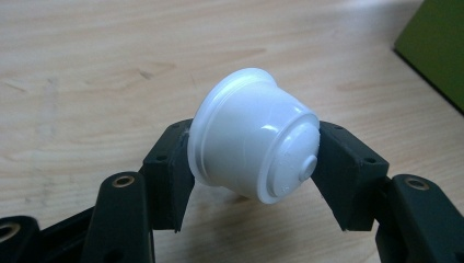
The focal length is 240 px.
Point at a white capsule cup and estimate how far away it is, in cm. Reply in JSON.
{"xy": [253, 139], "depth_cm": 7.9}
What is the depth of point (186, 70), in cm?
17.1
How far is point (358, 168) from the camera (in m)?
0.07
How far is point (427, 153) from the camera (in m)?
0.14
